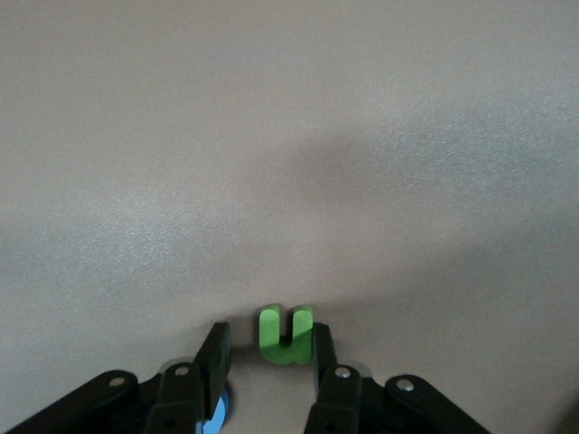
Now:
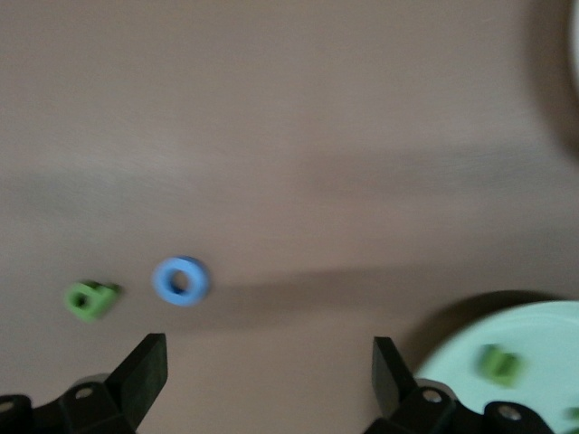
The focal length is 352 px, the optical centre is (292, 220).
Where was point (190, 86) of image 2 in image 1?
[208, 122]
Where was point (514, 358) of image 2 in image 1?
out of view
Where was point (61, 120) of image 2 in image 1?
[36, 213]
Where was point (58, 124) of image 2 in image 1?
[32, 219]
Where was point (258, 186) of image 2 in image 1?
[337, 245]
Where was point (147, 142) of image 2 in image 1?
[163, 216]
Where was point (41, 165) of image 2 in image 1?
[18, 282]
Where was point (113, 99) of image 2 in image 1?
[102, 167]
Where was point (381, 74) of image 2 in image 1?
[485, 40]
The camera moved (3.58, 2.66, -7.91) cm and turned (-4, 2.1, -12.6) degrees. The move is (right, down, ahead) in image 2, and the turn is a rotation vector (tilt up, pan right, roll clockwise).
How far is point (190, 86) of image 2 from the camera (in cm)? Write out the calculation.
In image 1: (208, 122)
Lens distortion: small
Without the rotation = (208, 122) rotated by (4, -2.1, 12.6) degrees = (219, 76)
Shift in x = 219 - 190 = 29 px
Pixels from centre = 219 - 292 = -73 px
Depth = (focal length * move right - pixels from centre * move ahead) / shift = (352 * 3.58 - (-73) * (-7.91)) / 29 = (1260.16 - 577.43) / 29 = 682.73 / 29 = 23.5 cm
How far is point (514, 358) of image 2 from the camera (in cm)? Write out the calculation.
In image 1: out of view, so can't triangulate
Depth: about 23.4 cm
